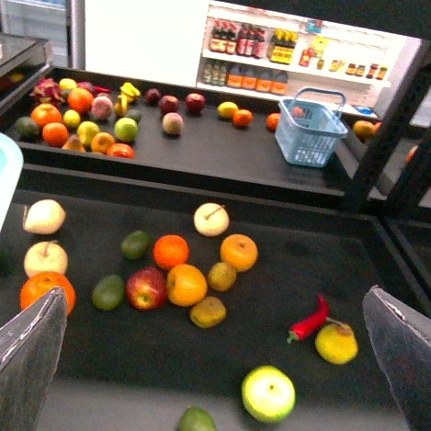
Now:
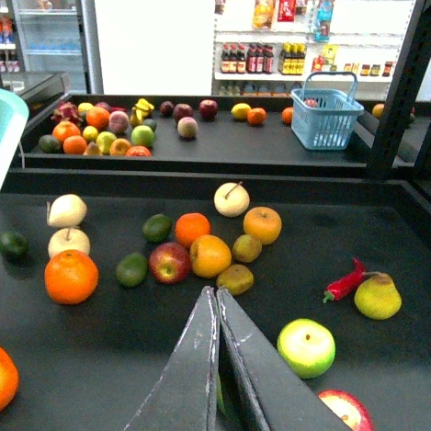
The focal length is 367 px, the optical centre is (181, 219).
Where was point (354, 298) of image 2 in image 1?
[315, 340]
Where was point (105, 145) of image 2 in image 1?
[86, 136]
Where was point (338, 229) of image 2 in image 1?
[309, 260]
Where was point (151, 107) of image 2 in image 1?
[136, 93]
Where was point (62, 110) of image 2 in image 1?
[42, 89]
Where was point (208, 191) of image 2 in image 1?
[188, 205]
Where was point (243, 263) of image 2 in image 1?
[218, 292]
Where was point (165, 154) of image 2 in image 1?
[148, 155]
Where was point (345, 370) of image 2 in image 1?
[299, 413]
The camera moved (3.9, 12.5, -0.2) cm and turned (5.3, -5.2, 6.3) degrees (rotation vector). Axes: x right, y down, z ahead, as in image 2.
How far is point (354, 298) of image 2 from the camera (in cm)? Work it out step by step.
In image 1: (315, 340)
Lens distortion: small
With the camera's turn undone = (315, 340) rotated by (-5.3, 5.2, -6.3) degrees = (375, 366)
Parallax in y = 366 - 298 = 68 px
Pixels from centre = 366 - 219 = 147 px
Depth = (focal length * move down - pixels from centre * move ahead) / parallax = (367 * 12.5 - 147 * (-0.2)) / 68 = (4587.5 - (-29.4)) / 68 = 4616.9 / 68 = 67.9 cm
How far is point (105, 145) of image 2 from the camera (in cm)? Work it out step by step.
In image 1: (86, 136)
Lens distortion: small
With the camera's turn undone = (86, 136) rotated by (-5.3, 5.2, -6.3) degrees = (116, 181)
Parallax in y = 181 - 145 = 36 px
Pixels from centre = 181 - 219 = -38 px
Depth = (focal length * move down - pixels from centre * move ahead) / parallax = (367 * 12.5 - (-38) * (-0.2)) / 36 = (4587.5 - 7.6) / 36 = 4579.9 / 36 = 127.2 cm
